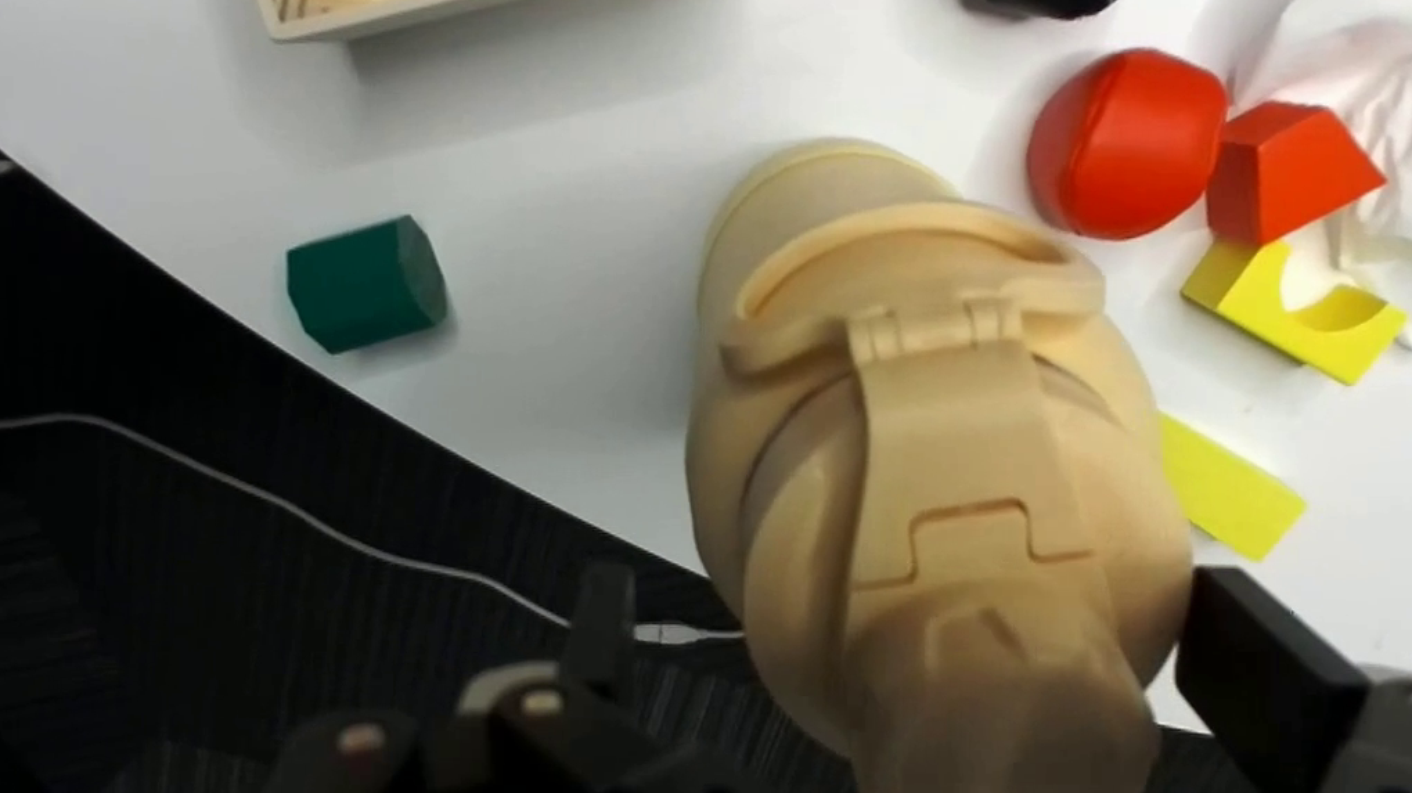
The true width of the red block @ [1124, 141] is fifty-nine millimetres.
The photo places the yellow block @ [1340, 331] at a depth of three hundred forty-eight millimetres.
The depth of the red block @ [1124, 141] is three hundred ten millimetres.
